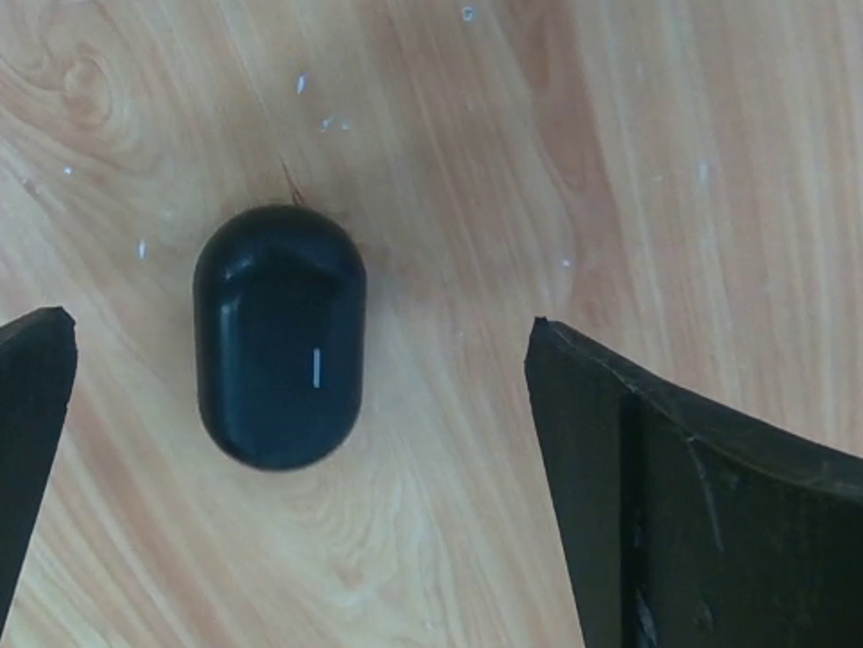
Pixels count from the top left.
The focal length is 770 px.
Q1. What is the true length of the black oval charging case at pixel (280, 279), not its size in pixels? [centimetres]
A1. 6.3

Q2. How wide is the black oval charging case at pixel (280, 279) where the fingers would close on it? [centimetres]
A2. 3.8

